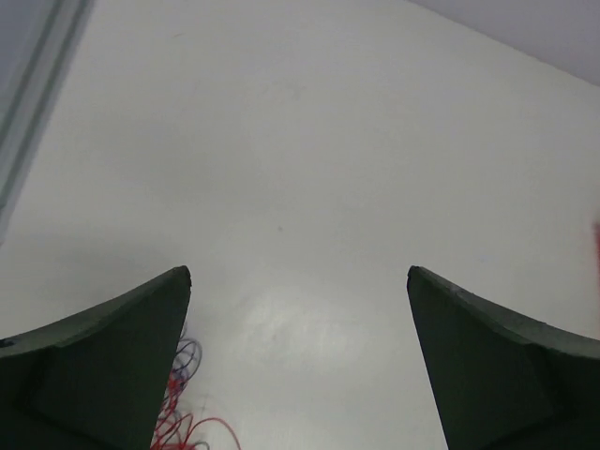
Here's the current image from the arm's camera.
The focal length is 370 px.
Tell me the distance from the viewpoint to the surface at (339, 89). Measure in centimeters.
About 54 cm.
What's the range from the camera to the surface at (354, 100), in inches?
About 21 in.
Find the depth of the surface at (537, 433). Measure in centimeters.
About 7 cm.
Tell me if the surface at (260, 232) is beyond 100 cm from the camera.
No.
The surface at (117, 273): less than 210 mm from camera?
No.
